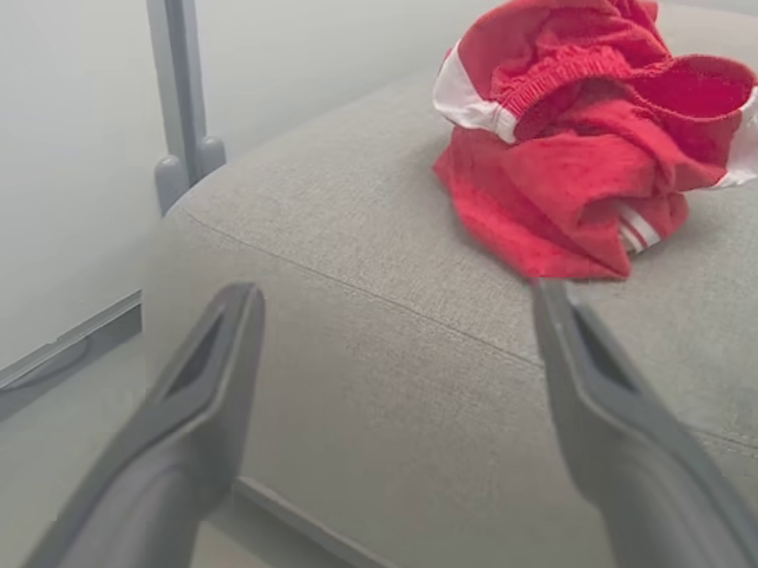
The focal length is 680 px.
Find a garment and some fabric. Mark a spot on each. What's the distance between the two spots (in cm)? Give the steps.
Garment: pixel (606, 126), depth ~ 41.8 cm
Fabric: pixel (402, 445), depth ~ 43.9 cm
Gap in the image plane ~ 23.8 cm
Depth gap = 43.9 - 41.8 = 2.1 cm
Straight-line distance = sqrt(gap in the image plane**2 + depth gap**2) = sqrt(23.8**2 + 2.1**2) = 23.9 cm
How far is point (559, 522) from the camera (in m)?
0.392
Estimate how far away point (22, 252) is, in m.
0.710
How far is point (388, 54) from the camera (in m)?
1.201
